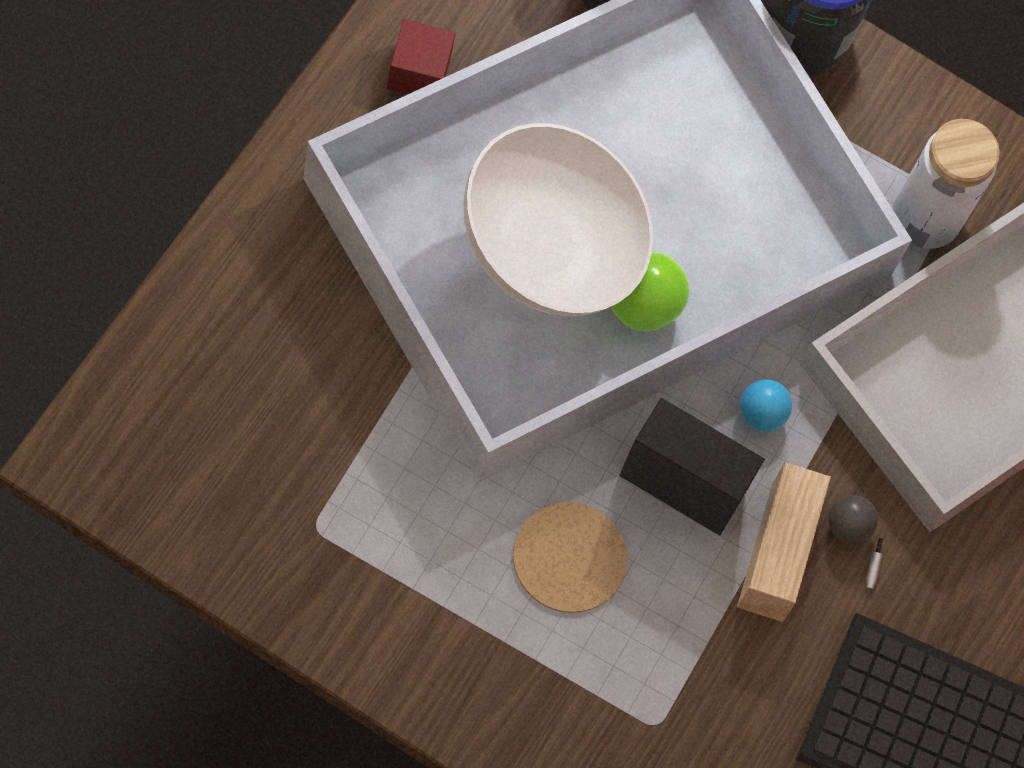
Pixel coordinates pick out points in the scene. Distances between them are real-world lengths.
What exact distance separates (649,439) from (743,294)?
0.678ft

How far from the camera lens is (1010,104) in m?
3.63

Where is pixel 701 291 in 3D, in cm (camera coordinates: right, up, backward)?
(15.8, 7.7, -267.0)

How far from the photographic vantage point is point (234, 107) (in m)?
3.53

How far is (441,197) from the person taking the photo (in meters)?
2.67

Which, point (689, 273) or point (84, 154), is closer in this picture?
point (689, 273)

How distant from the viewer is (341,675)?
252.7cm

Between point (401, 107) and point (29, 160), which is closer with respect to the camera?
point (401, 107)

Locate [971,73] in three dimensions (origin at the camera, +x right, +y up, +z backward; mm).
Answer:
(521, 352, -3641)

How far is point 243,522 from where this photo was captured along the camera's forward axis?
256.1 cm

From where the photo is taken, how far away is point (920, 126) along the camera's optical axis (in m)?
2.75

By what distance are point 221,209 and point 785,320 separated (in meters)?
0.47

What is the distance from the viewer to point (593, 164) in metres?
2.62

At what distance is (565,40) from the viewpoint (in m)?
2.68

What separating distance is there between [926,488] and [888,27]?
1179 mm

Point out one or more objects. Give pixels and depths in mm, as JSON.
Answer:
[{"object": "jar", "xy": [947, 182], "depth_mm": 2591}, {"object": "ball", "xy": [853, 519], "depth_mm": 2578}]

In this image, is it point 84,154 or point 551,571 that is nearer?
point 551,571

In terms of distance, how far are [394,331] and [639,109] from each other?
0.971 feet
